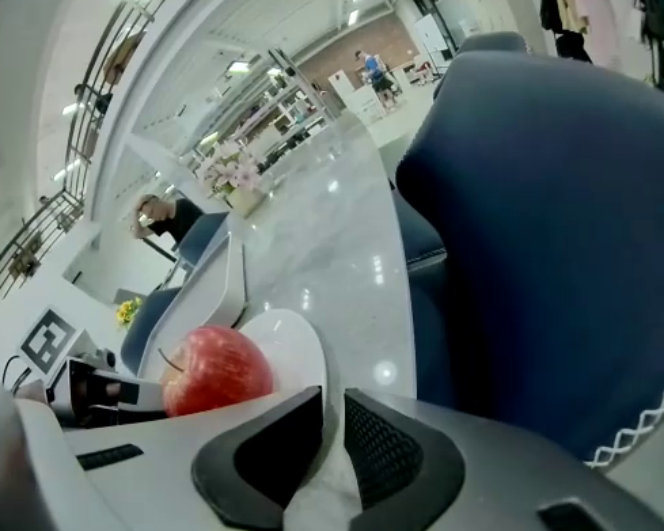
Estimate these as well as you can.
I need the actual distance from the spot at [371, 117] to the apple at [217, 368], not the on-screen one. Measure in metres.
About 5.69 m.
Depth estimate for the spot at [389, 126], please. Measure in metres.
About 3.56 m.
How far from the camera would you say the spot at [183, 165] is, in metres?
About 2.48 m.
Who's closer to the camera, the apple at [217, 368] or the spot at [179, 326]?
The apple at [217, 368].
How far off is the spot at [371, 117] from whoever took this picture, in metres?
About 4.39 m.
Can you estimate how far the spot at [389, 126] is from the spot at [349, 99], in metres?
About 1.56 m.
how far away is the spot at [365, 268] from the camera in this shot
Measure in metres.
About 0.17 m.
